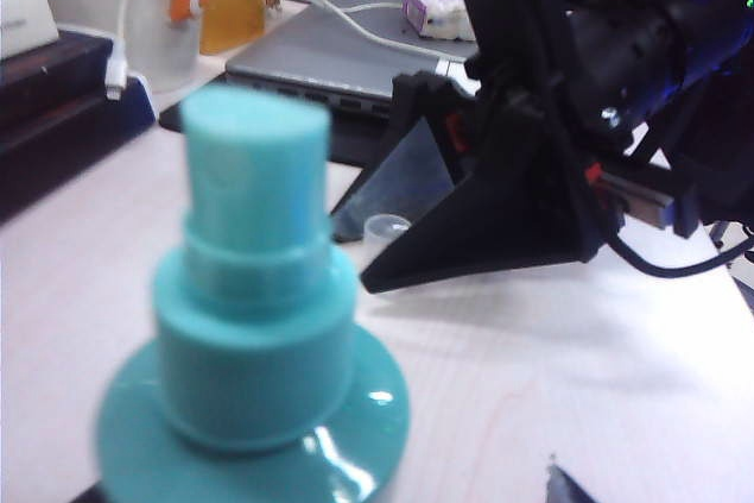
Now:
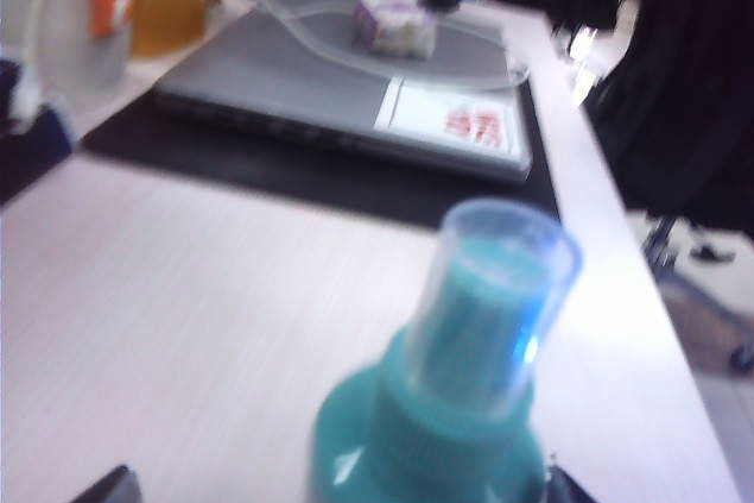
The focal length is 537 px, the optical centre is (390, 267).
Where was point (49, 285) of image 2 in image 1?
[142, 222]
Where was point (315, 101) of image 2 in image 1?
[370, 76]
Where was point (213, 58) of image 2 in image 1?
[275, 44]
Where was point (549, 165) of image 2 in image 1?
hidden
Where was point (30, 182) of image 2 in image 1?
[120, 145]
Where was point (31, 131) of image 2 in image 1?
[123, 98]
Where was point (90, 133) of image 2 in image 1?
[169, 109]
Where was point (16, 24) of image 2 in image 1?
[105, 10]
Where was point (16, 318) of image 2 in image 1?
[115, 245]
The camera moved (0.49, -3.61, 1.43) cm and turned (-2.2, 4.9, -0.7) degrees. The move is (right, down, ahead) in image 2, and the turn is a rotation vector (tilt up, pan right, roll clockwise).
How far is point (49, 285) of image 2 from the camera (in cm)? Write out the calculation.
Same point in image 1: (142, 222)
Lens distortion: small
Corrected for the turn = (142, 222) rotated by (2.2, -4.9, 0.7) degrees = (83, 195)
Disparity in y = 195 - 285 = -90 px
Pixels from centre = 195 - 267 = -72 px
Depth = (focal length * move down - pixels from centre * move ahead) / disparity = (537 * (-3.61) - (-72) * 1.43) / (-90) = (-1938.57 - (-102.96)) / (-90) = -1835.61 / (-90) = 20.4 cm
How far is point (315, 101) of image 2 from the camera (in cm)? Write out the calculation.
Same point in image 1: (370, 76)
Lens distortion: small
Corrected for the turn = (370, 76) rotated by (2.2, -4.9, 0.7) degrees = (326, 51)
Disparity in y = 51 - 101 = -50 px
Pixels from centre = 51 - 267 = -216 px
Depth = (focal length * move down - pixels from centre * move ahead) / disparity = (537 * (-3.61) - (-216) * 1.43) / (-50) = (-1938.57 - (-308.88)) / (-50) = -1629.69 / (-50) = 32.6 cm
